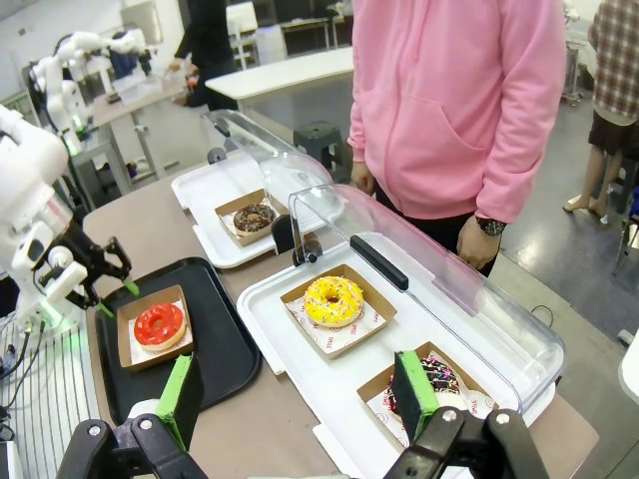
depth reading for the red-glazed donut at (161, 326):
56.5 centimeters
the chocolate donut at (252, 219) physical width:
8.8 centimeters
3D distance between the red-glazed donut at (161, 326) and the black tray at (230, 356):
13.4 centimeters
